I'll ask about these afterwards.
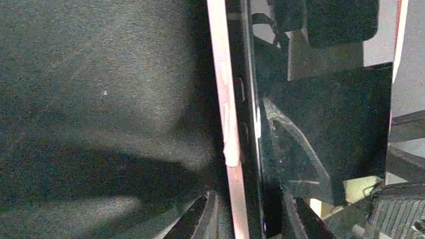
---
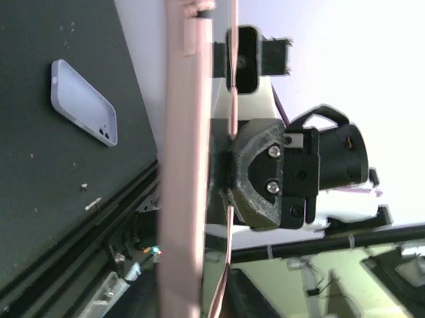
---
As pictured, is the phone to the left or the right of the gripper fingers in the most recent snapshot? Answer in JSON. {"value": "left"}
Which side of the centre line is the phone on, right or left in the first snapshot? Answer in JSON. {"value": "right"}
